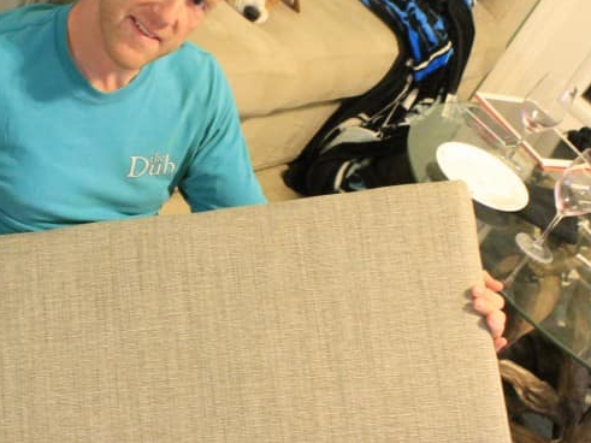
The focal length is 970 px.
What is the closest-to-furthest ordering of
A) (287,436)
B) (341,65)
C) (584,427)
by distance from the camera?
(287,436), (584,427), (341,65)

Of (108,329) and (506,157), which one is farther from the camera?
(506,157)

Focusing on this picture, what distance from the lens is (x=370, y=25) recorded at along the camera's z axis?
9.38 ft

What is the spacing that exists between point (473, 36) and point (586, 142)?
66cm

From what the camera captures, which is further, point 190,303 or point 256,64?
point 256,64

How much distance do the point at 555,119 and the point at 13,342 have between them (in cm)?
156

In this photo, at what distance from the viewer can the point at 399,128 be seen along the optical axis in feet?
9.75

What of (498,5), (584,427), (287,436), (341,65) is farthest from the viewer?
(498,5)

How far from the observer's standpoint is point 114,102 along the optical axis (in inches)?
53.5

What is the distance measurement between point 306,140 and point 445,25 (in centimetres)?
62

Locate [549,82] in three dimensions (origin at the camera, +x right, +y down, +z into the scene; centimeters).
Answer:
(98, -54, 392)

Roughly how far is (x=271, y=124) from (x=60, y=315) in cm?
133

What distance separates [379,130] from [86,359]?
5.79ft

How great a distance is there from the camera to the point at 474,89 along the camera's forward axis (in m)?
3.82

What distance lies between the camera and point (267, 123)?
254 centimetres

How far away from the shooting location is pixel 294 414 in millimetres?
1306

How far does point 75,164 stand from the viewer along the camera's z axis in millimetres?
1381

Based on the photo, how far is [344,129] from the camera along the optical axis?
109 inches

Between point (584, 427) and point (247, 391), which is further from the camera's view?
point (584, 427)

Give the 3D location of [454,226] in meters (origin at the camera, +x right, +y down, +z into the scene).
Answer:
(0.21, 0.01, 1.35)

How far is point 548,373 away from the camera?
241cm

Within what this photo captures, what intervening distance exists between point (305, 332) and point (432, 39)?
6.08 ft

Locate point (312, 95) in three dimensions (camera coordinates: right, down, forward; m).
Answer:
(0.04, -0.33, 2.57)
